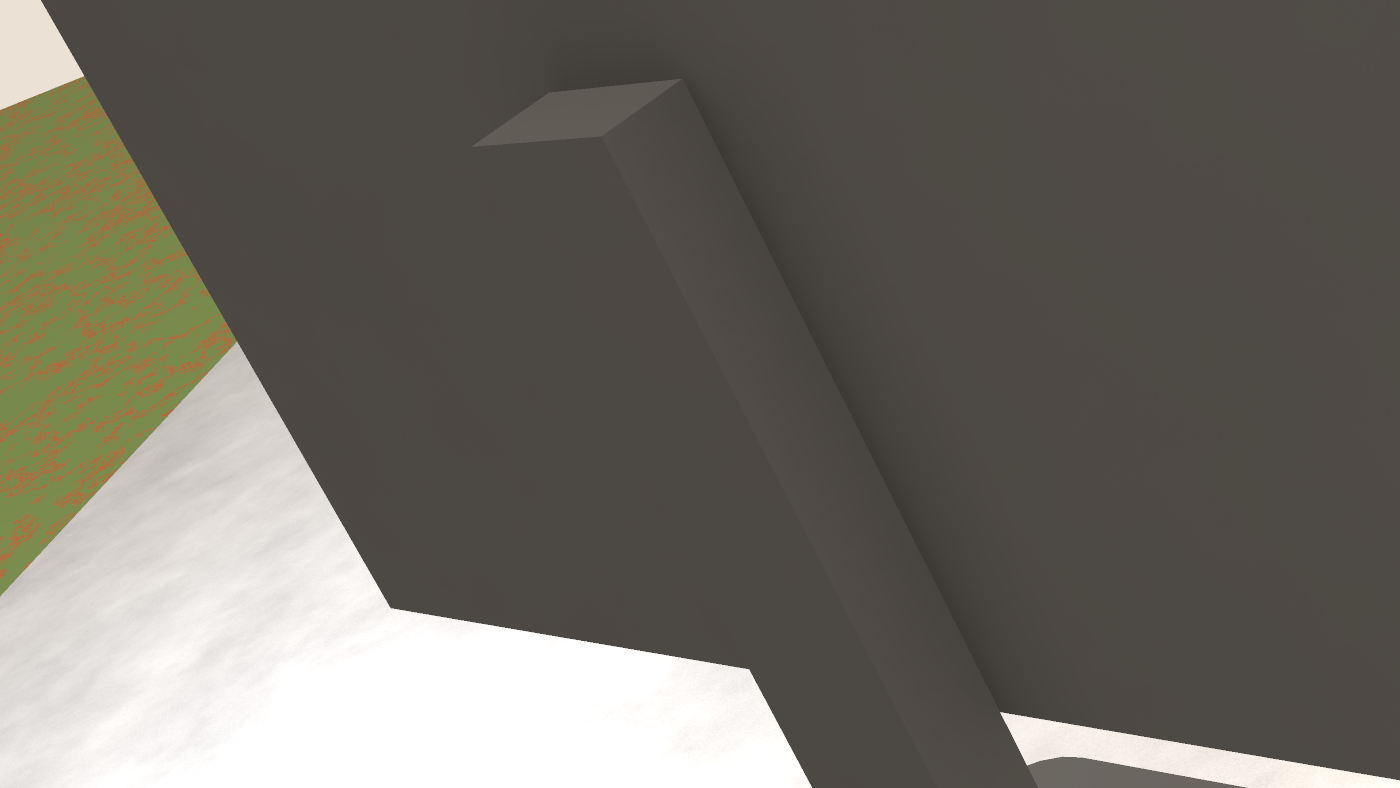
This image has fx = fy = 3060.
Measured in 3D, the distance from the spot at (968, 747) to the spot at (1039, 729) is 222 millimetres.
The spot at (815, 41) and the spot at (510, 240) are 166 millimetres apart.
The distance between the lens and the spot at (1015, 249) is 618 millimetres.
The distance between the camera and the spot at (968, 747) comes out to 721 millimetres.
Between the spot at (815, 41) and the spot at (510, 240), the lens is nearest to the spot at (815, 41).
In camera coordinates, the spot at (1039, 729) has a depth of 939 millimetres.
From the spot at (1015, 249) to the spot at (256, 383) it is 1100 millimetres.
The range from the camera to the spot at (256, 383) is 1674 millimetres.
